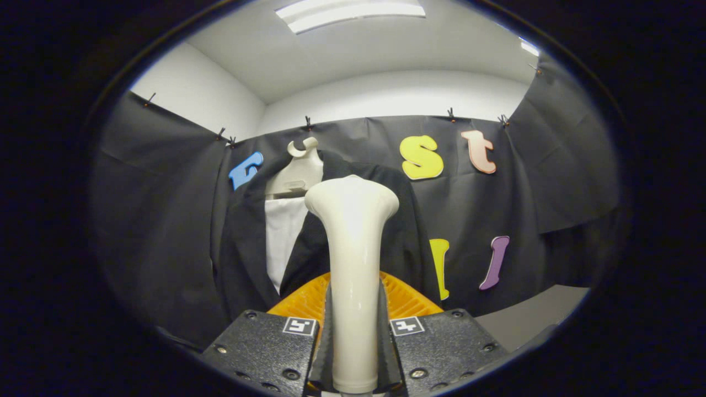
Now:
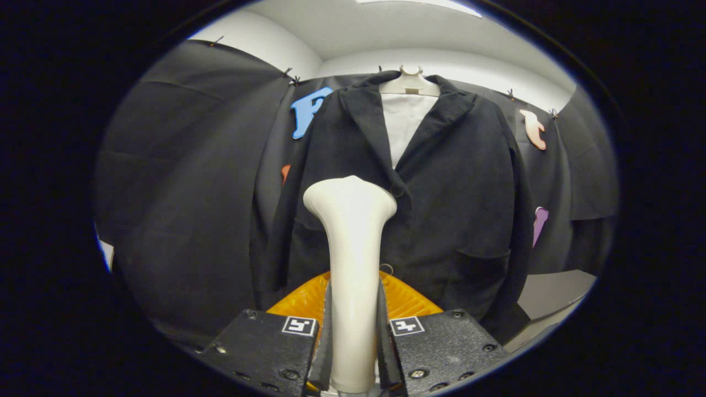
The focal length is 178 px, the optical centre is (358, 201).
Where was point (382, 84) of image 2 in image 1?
[273, 178]
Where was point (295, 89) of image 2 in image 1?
[231, 152]
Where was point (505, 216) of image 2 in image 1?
hidden
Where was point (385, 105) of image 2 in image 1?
[267, 217]
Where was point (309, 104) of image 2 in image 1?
[244, 173]
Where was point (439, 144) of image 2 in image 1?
[311, 269]
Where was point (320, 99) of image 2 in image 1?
[252, 167]
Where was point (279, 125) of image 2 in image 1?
[221, 198]
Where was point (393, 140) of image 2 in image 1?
[273, 264]
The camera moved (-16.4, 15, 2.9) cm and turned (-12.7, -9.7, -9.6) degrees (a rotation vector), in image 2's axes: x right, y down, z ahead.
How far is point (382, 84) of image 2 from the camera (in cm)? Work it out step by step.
In image 1: (273, 178)
Lens distortion: too large to triangulate
Estimated depth ≈ 31.1 cm
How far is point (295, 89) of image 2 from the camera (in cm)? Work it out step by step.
In image 1: (231, 152)
Lens distortion: too large to triangulate
Estimated depth ≈ 85.3 cm
